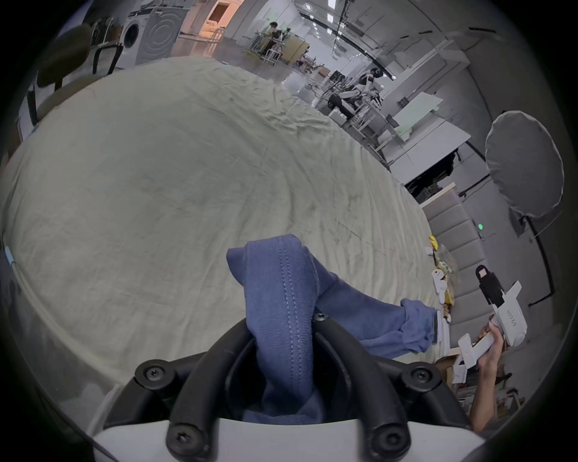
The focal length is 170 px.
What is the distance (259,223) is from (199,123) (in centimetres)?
27.0

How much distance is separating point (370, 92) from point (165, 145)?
14.757ft

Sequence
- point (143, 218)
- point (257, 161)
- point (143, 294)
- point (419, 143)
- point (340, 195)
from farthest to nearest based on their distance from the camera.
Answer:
point (419, 143) → point (340, 195) → point (257, 161) → point (143, 218) → point (143, 294)

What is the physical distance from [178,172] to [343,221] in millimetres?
357

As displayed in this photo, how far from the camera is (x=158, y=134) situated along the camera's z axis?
8.95 inches

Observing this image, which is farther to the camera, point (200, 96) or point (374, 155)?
point (374, 155)

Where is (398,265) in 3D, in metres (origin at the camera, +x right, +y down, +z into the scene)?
(0.357, 0.109, 0.481)

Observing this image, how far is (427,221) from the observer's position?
42.70 inches

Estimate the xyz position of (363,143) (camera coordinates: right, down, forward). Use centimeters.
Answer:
(160.8, -190.9, 317.6)

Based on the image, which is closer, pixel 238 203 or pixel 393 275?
pixel 238 203

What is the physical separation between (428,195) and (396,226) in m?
3.529

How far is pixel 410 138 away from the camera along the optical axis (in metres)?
2.768

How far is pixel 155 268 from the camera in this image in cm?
16.0

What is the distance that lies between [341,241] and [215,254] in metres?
0.255

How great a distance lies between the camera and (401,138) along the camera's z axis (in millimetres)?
2824

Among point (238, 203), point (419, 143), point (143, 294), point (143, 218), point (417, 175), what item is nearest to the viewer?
point (143, 294)

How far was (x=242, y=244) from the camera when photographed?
236mm

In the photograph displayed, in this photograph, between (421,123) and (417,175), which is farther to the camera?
(421,123)

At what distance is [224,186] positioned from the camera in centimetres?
26.2

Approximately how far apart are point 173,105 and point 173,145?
16.5 cm

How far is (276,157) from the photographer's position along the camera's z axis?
14.57 inches

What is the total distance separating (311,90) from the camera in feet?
11.466

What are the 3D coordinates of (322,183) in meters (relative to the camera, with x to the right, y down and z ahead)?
(0.085, -0.123, 0.422)
